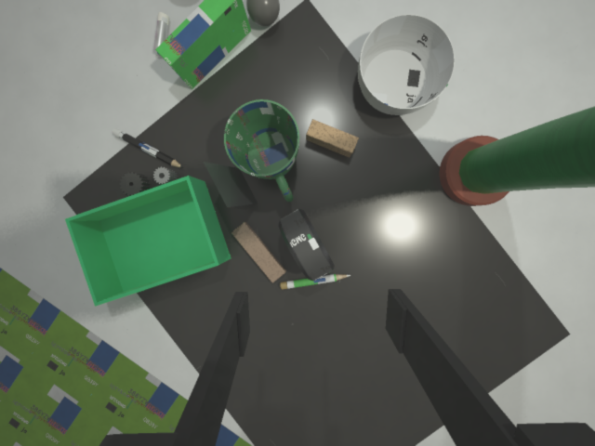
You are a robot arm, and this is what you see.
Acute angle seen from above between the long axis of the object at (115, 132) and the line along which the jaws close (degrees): 29
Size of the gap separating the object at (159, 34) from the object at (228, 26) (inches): 1.3
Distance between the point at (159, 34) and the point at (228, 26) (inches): 4.1
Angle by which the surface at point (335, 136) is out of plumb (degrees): 90
